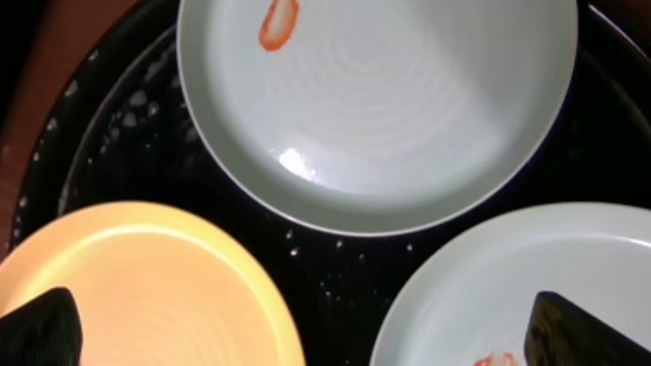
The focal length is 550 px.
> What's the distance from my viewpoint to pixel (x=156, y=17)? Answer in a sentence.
Pixel (x=156, y=17) lies at roughly 29.3 cm from the camera.
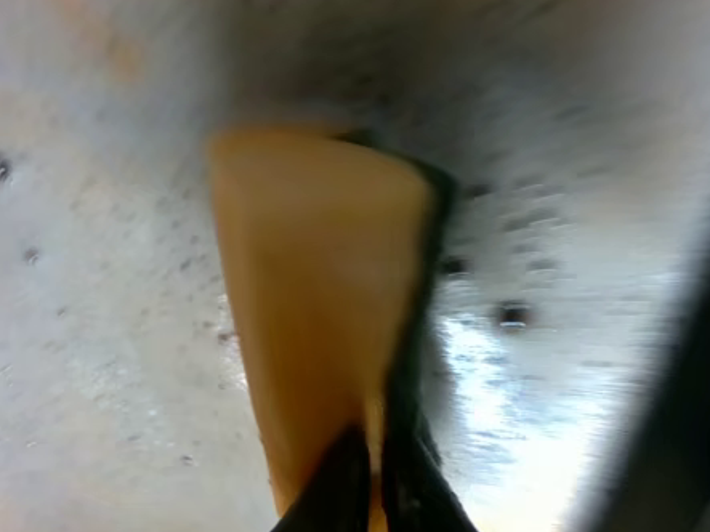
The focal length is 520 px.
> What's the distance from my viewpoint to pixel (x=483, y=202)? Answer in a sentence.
Pixel (x=483, y=202) lies at roughly 10.0 cm from the camera.
